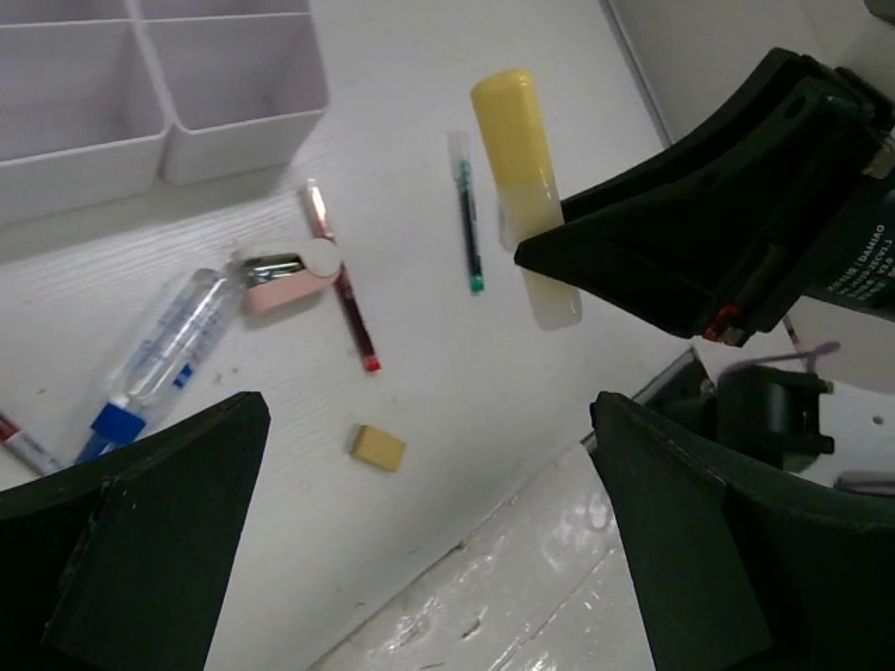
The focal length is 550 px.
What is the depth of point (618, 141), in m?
0.59
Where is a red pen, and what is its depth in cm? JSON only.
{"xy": [315, 208], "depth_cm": 38.6}
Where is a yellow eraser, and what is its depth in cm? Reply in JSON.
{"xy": [378, 448], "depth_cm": 37.0}
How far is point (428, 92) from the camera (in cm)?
46.2
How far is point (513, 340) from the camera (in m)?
0.46
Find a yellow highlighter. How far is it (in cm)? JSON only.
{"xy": [505, 98], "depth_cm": 20.8}
